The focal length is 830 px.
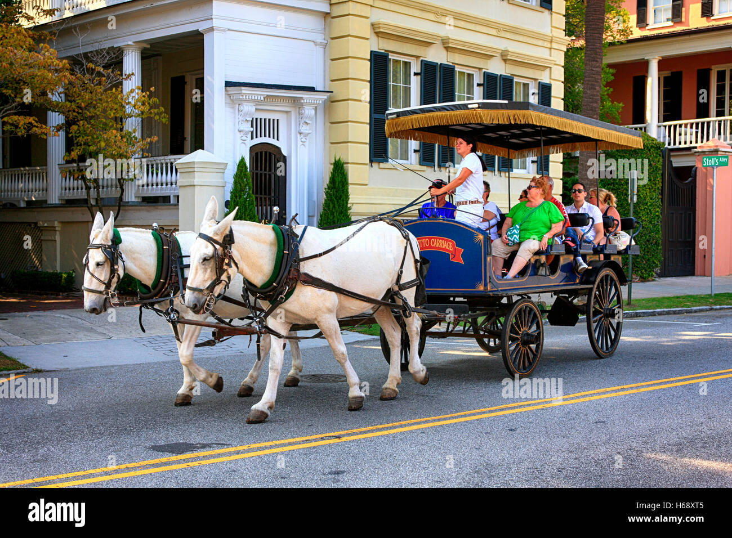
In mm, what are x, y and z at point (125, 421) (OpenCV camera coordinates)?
(-2137, 1360, 7410)

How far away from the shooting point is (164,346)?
1205 cm

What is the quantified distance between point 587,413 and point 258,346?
10.6 feet

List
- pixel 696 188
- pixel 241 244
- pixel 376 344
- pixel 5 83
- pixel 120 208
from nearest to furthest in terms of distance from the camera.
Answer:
pixel 241 244, pixel 376 344, pixel 5 83, pixel 120 208, pixel 696 188

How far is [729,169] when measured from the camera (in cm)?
2580

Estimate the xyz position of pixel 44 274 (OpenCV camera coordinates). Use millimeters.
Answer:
(-7226, 120, 18734)

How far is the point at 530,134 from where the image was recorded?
1112 cm

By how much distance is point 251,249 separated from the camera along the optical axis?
7215mm

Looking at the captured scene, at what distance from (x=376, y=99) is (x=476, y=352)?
867 cm

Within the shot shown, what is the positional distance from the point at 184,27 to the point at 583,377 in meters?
11.9

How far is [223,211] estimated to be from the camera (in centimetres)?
1641

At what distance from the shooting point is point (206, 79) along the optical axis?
55.4ft

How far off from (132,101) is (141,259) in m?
11.5

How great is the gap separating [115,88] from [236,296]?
11522mm

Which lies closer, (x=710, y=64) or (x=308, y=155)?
(x=308, y=155)

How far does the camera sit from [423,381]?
8633 millimetres

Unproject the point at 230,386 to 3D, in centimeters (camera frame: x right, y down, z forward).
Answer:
(-149, 129, 917)

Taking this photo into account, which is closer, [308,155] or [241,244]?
[241,244]

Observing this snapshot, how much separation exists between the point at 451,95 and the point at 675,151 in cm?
1321

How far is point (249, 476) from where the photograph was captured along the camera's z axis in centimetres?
577

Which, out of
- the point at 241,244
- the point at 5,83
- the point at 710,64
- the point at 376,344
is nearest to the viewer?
the point at 241,244

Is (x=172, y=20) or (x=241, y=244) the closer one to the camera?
(x=241, y=244)

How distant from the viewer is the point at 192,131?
68.5 ft
